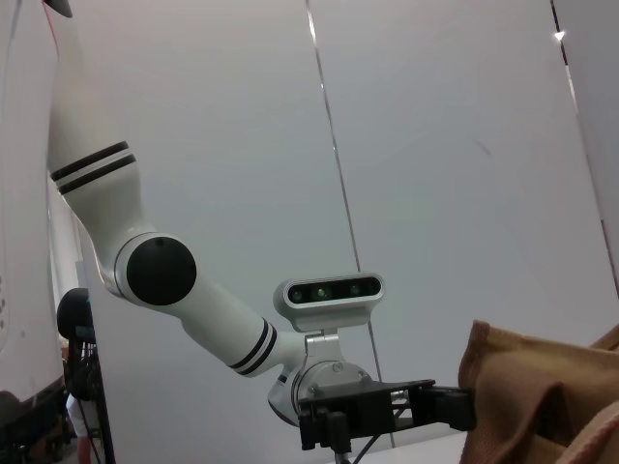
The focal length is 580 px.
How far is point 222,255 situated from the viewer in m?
0.903

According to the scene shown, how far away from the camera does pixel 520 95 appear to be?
99.1 cm

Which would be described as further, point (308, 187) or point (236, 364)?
point (308, 187)

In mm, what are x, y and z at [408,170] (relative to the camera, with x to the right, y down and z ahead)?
(151, -102, 954)

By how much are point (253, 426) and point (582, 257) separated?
598 mm

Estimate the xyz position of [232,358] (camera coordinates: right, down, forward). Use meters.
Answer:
(-0.082, 0.122, 0.573)

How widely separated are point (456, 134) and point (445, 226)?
15.4 cm

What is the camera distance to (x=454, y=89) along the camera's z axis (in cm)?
97.7

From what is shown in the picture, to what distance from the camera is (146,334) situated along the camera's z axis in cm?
87.5

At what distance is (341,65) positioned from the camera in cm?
95.6

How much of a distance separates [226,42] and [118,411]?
587 mm

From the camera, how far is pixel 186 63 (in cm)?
92.4

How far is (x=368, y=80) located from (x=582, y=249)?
45.2 cm

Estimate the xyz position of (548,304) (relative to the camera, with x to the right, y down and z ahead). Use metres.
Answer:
(0.380, 0.117, 0.964)

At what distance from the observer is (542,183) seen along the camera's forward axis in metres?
0.981

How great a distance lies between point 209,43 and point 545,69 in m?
0.562

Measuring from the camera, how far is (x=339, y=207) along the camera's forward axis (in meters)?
0.934

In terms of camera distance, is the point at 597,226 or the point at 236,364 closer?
the point at 236,364

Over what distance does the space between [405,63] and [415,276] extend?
13.87 inches

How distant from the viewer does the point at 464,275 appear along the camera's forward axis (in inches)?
37.42

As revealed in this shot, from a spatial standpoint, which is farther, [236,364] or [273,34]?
[273,34]
